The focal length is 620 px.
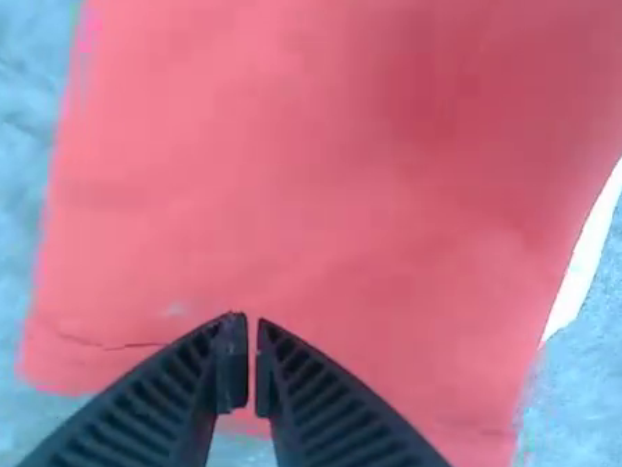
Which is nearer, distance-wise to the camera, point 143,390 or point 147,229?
point 143,390

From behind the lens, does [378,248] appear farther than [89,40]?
Yes

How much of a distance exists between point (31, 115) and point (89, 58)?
74 millimetres

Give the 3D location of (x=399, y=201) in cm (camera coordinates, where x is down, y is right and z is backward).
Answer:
(-0.9, 2.6, -18.1)

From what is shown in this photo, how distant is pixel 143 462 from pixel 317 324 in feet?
0.329

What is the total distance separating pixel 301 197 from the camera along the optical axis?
177mm

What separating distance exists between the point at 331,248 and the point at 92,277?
69mm

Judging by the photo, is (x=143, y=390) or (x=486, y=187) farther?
(x=486, y=187)

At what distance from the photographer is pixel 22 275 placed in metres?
0.235

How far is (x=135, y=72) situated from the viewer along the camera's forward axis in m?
0.159

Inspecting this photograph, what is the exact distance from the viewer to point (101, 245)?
0.564 ft

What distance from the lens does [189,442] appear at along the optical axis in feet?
0.329

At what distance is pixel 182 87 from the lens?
16.2 centimetres

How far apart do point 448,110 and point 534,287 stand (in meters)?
0.057

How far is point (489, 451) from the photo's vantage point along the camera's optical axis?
0.180 meters

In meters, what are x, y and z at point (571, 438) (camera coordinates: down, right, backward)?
(0.092, 0.116, -0.284)

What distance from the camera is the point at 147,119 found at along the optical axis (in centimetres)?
16.2

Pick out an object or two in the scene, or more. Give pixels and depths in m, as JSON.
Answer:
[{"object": "red shirt", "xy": [362, 133], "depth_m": 0.174}]
